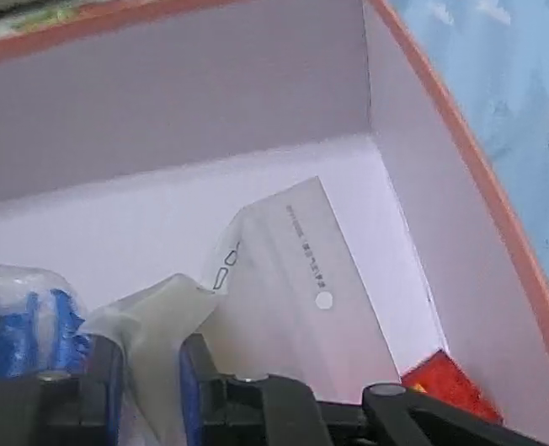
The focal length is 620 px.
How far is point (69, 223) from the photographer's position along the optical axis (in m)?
0.375

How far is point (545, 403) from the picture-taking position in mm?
166

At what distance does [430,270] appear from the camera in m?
0.302

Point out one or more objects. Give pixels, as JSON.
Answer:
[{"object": "clear plastic bag", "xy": [159, 328]}]

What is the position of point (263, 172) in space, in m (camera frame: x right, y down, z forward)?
(-0.006, -0.031, 0.384)

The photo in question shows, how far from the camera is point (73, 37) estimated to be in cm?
32.2

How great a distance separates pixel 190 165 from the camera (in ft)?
1.297

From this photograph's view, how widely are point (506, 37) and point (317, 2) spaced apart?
8.08 inches

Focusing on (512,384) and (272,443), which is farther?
(512,384)

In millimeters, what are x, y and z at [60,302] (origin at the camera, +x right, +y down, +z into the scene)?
(-86, 33, 243)

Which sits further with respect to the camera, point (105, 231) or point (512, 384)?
point (105, 231)

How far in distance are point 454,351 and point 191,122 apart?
20.3 cm

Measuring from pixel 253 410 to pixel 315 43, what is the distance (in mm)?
279

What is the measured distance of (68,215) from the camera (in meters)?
0.381

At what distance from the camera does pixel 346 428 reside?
92 mm

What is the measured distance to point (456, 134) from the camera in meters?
0.220

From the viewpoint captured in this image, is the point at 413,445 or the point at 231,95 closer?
the point at 413,445

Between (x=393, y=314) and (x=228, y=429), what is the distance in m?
0.219
